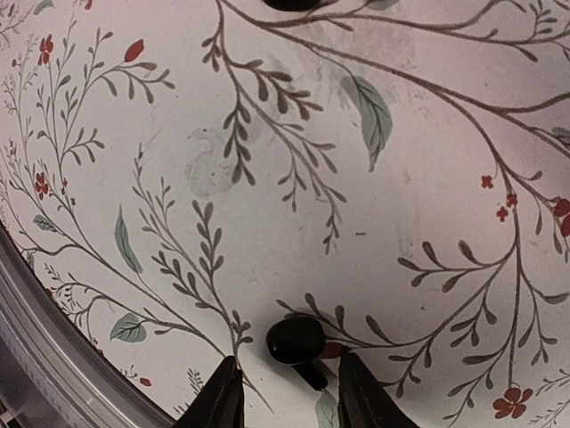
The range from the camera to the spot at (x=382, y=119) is 0.078 m.
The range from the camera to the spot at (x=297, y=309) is 0.096 m.
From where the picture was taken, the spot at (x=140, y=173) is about 0.105 m away.
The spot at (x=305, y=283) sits 0.093 m from the camera.
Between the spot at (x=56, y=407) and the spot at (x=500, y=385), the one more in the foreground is the spot at (x=500, y=385).
